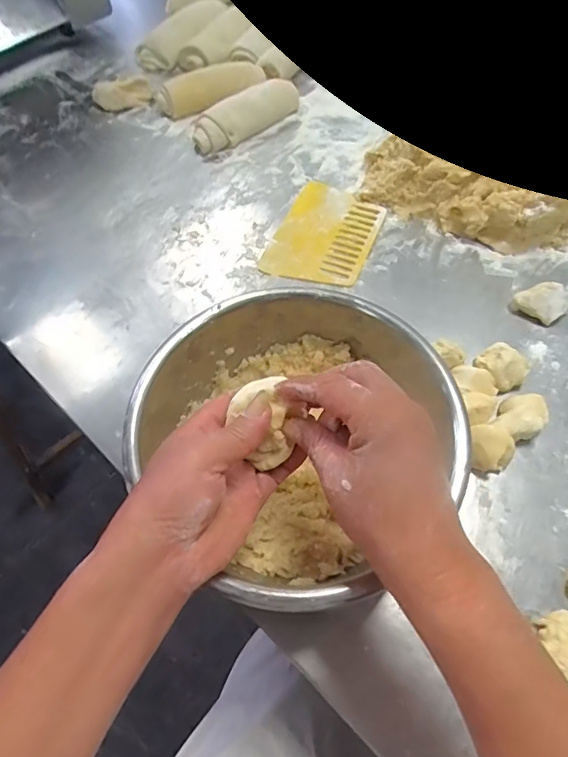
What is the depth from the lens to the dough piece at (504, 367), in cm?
48.2
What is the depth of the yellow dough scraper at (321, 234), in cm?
60.0
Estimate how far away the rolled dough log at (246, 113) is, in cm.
70.1
